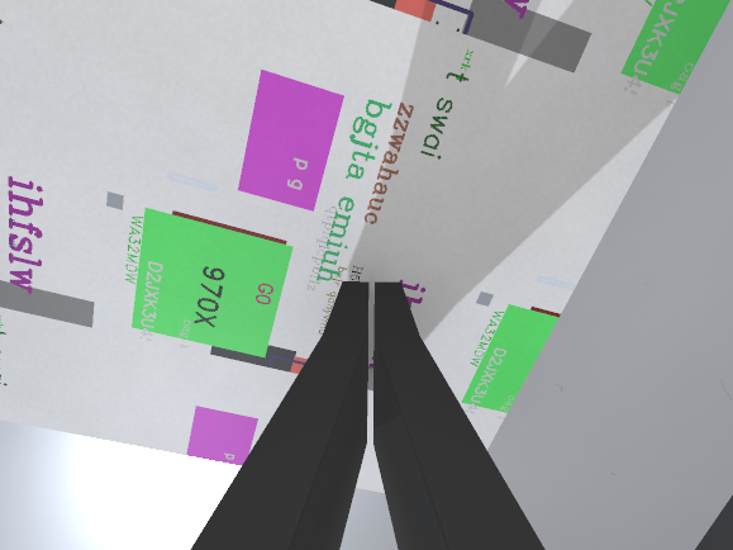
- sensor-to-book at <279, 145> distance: 2.9 inches
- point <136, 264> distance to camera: 3.3 inches
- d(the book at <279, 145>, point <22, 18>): 1.6 inches
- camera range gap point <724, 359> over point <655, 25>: 2.1 inches
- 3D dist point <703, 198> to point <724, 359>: 1.9 inches
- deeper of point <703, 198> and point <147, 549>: Point <147, 549>
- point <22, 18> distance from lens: 2.6 inches
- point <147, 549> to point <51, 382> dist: 3.4 inches
